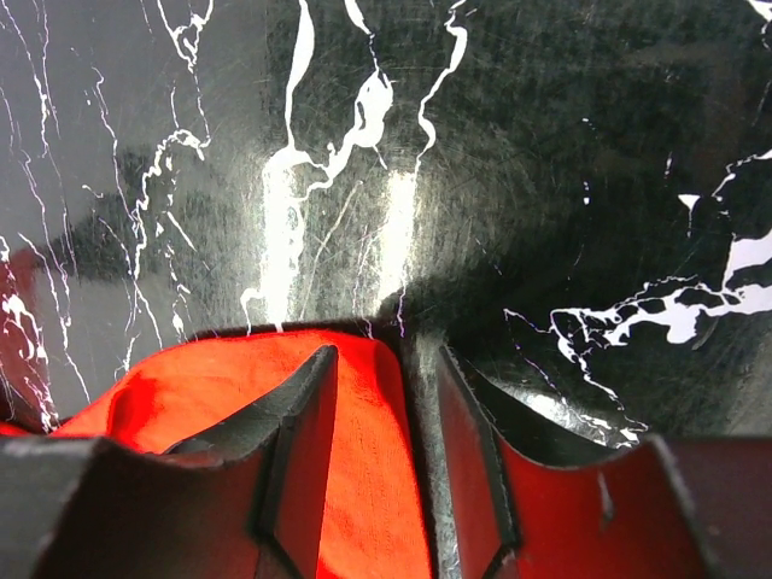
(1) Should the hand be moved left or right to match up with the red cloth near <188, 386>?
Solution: left
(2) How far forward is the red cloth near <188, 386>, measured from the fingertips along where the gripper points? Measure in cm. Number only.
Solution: 2.1
